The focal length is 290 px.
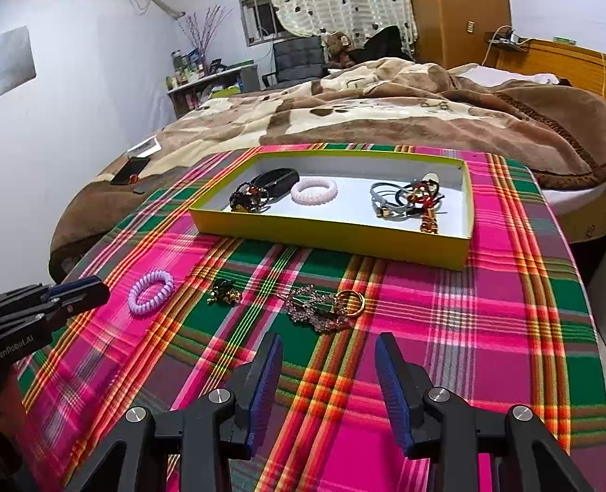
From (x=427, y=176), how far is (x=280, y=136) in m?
0.524

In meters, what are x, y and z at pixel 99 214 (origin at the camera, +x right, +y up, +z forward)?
(-0.536, 0.094, 0.613)

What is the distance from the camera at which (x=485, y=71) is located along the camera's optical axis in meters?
1.191

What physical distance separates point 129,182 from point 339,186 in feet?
2.244

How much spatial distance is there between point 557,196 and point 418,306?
1.850ft

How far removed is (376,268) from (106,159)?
2093 mm

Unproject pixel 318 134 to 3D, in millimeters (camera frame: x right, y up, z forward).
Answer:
(37, 291, 706)

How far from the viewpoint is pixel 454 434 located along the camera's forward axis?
5.3 centimetres

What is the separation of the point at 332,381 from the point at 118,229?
40.6 cm

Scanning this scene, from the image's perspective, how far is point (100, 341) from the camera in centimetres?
21.4

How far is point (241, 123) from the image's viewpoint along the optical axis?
3.002ft

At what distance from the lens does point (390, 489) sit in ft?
0.323

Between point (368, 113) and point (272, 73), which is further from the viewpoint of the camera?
point (272, 73)

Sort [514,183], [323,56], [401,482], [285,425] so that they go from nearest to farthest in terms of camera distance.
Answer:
[401,482]
[285,425]
[514,183]
[323,56]

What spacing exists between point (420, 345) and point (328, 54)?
2658 mm

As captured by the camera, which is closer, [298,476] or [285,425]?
[298,476]

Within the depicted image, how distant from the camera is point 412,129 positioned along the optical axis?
25.47 inches

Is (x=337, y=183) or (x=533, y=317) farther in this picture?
(x=337, y=183)

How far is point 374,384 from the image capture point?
0.489 feet

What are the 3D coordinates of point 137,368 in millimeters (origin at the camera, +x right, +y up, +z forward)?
(-135, -93, 186)

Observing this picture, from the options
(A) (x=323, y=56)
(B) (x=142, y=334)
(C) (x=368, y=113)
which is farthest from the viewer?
(A) (x=323, y=56)

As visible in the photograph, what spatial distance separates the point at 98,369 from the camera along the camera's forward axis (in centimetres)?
18.9

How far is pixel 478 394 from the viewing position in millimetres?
126
